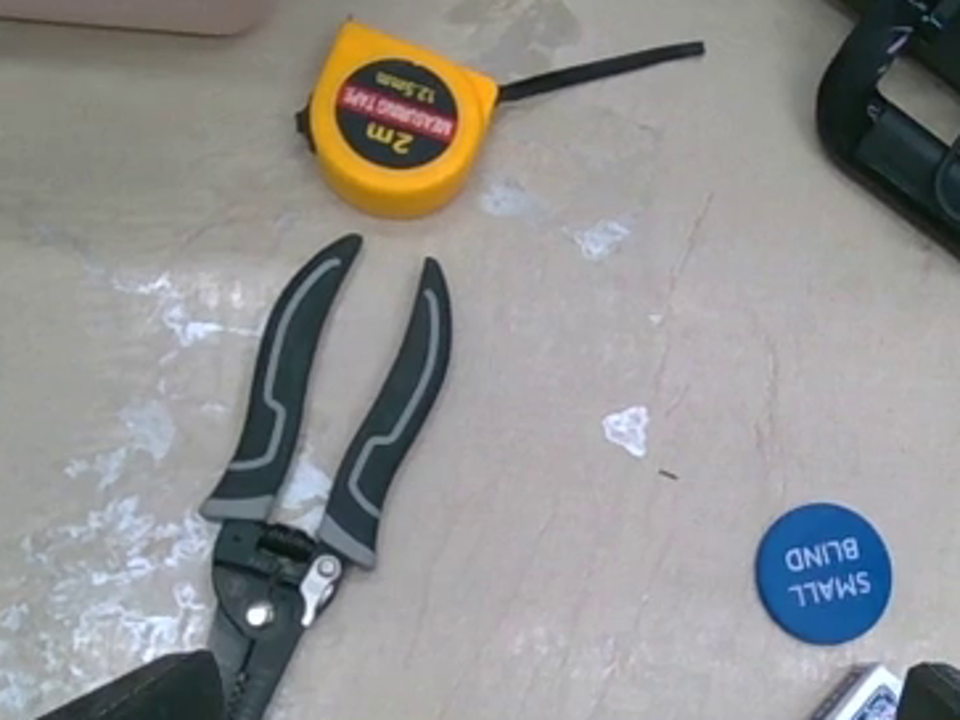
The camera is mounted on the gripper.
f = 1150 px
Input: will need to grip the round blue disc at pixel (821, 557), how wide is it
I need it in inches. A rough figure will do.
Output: I'd put it at 2 in.
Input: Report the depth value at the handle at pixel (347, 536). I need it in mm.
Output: The handle at pixel (347, 536) sits about 357 mm away.
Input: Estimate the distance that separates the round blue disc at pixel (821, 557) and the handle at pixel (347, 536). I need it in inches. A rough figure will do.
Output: About 6 in.
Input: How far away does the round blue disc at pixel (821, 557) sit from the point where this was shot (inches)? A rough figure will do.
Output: The round blue disc at pixel (821, 557) sits about 16 in away.
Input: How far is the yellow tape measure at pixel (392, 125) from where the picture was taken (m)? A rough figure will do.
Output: Roughly 0.38 m from the viewpoint.
